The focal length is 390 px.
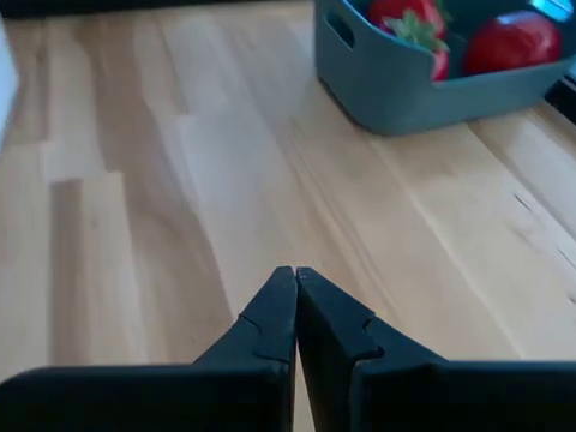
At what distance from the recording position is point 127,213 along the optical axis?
227mm

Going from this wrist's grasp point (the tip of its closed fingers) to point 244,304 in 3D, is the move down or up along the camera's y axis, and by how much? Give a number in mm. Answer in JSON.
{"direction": "down", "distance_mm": 27}

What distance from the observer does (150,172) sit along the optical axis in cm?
24.9

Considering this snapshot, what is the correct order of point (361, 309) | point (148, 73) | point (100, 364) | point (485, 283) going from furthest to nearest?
point (148, 73), point (485, 283), point (100, 364), point (361, 309)

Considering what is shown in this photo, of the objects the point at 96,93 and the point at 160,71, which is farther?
the point at 160,71

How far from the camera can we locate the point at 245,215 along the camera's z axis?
237 mm

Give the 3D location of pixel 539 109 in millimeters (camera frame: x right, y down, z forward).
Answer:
(215, -91, 346)

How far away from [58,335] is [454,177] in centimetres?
26.3

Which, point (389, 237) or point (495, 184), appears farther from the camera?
point (495, 184)

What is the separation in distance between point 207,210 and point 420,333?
0.452 feet

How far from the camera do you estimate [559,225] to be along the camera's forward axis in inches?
10.41

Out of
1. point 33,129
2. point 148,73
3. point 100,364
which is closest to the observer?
point 100,364

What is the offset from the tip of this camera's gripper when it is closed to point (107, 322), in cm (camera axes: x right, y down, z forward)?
(-9.3, 3.4, 7.6)

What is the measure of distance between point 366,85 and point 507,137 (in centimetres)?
12.6

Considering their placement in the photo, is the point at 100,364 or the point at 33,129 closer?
the point at 100,364

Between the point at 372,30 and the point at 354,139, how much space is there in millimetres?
75

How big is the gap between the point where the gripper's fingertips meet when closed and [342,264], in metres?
0.119

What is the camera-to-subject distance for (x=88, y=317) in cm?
18.6

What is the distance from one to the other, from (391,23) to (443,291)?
0.185 meters

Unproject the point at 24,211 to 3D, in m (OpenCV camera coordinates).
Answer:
(-0.156, -0.003, 0.219)

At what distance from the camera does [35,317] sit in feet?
0.598

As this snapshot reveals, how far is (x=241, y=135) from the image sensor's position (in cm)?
28.2

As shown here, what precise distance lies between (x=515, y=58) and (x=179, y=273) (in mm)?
289

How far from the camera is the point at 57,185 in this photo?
233mm

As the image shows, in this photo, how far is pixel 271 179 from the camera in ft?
0.848

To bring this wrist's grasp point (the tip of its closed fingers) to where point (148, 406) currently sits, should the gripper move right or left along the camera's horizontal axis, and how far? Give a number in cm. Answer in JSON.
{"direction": "left", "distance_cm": 1.6}

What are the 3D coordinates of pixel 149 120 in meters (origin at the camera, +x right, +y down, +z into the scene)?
(-0.102, -0.070, 0.281)
